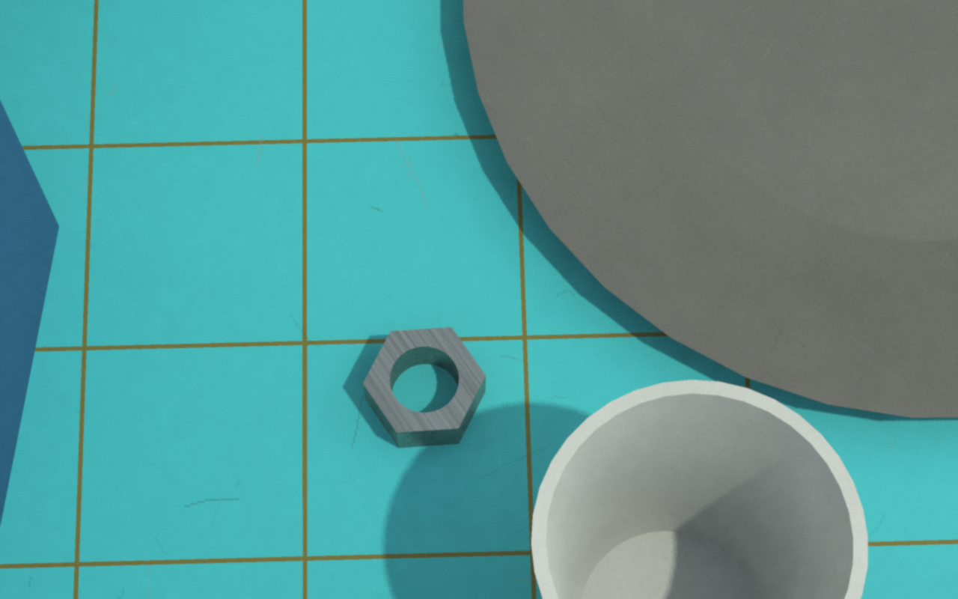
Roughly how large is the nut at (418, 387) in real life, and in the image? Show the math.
Physical size: about 2.9 cm
Edge pixels: (364, 391), (485, 383)
Apparent size = sqrt((485 - 364)^2 + (391 - 383)^2) = 121 px
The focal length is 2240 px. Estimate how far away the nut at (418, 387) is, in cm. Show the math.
Depth = focal length * physical size / apparent size = 2240 * 2.9 / 121 = 53.7 cm
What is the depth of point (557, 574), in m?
0.478
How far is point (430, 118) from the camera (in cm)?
57.7
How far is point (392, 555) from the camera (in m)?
0.538
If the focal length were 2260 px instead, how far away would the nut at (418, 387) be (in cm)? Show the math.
Depth = focal length * physical size / apparent size = 2260 * 2.9 / 121 = 54.2 cm
